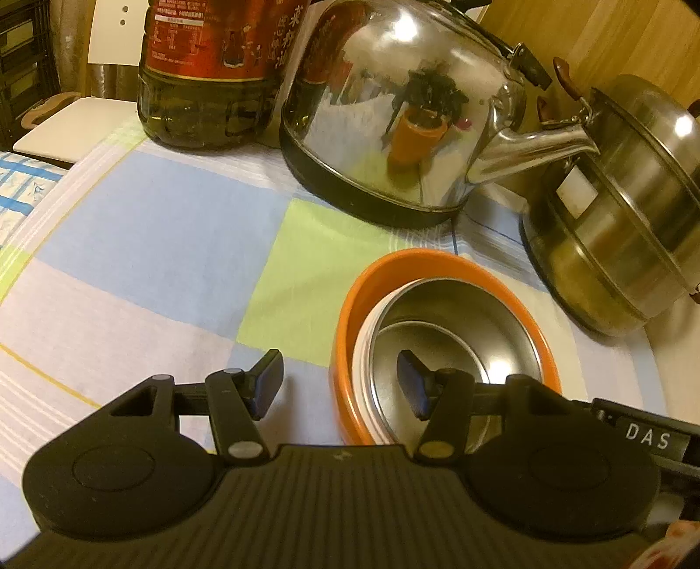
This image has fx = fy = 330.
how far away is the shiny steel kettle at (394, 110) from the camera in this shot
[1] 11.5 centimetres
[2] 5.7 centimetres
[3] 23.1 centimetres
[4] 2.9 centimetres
3
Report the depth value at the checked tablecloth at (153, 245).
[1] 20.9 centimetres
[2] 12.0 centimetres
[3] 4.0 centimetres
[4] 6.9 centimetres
1
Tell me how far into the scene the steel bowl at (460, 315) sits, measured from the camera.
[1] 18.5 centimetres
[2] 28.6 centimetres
1
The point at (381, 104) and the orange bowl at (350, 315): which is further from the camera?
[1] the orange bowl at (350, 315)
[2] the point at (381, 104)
2
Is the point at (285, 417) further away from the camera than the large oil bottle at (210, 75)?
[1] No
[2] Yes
1
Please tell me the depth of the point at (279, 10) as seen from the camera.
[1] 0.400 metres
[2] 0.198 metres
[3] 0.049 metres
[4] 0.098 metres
2
